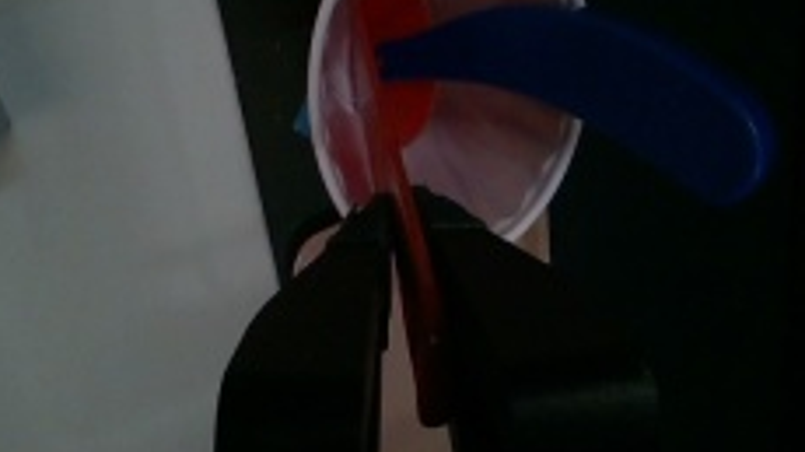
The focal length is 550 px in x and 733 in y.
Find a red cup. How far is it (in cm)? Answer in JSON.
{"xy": [453, 1], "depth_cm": 25.7}
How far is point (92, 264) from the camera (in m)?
0.283
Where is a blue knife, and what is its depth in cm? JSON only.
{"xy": [610, 99], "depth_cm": 18.2}
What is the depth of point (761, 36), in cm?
36.3
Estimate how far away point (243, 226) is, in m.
0.299
